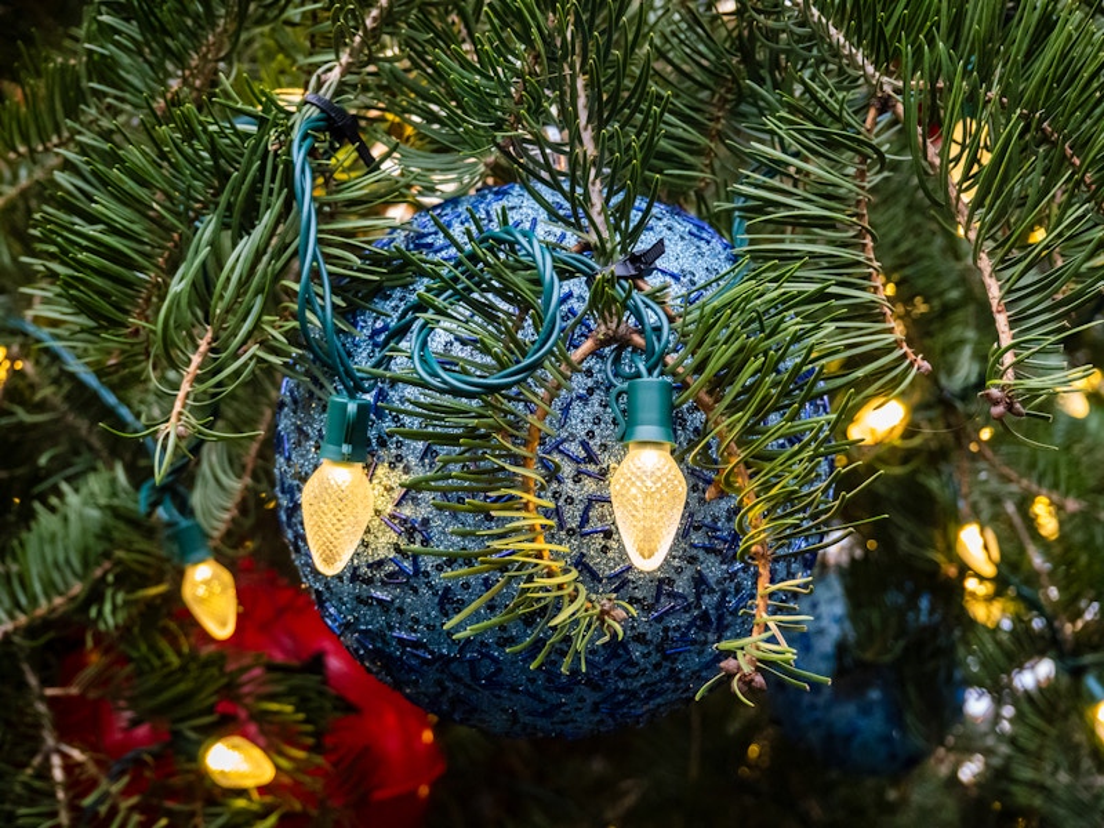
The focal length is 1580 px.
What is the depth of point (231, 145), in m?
0.47
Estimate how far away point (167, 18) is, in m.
0.53
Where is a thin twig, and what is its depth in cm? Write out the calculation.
Location: (871, 253)
Endpoints: (871, 101), (915, 369)
Size in the image = √((915 − 871)² + (369 − 101)²) = 272 px
True size ≈ 7.9 cm
Depth = focal length × true size ÷ size in the image = 1580 × 7.9 ÷ 272 = 45.9 cm
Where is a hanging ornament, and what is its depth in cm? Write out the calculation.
Location: (566, 508)
Endpoints: (450, 202), (583, 732)
Size in the image = √((583 − 450)² + (732 − 202)²) = 546 px
True size ≈ 15.4 cm
Depth = focal length × true size ÷ size in the image = 1580 × 15.4 ÷ 546 = 44.6 cm
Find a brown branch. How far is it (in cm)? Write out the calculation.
Location: (981, 255)
Endpoints: (899, 101), (1014, 380)
Size in the image = √((1014 − 899)² + (380 − 101)²) = 302 px
True size ≈ 8.2 cm
Depth = focal length × true size ÷ size in the image = 1580 × 8.2 ÷ 302 = 42.9 cm
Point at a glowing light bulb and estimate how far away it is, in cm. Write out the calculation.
Location: (338, 487)
Endpoints: (327, 574), (351, 398)
Size in the image = √((351 − 327)² + (574 − 398)²) = 178 px
True size ≈ 4.8 cm
Depth = focal length × true size ÷ size in the image = 1580 × 4.8 ÷ 178 = 42.6 cm
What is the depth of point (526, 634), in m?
0.44
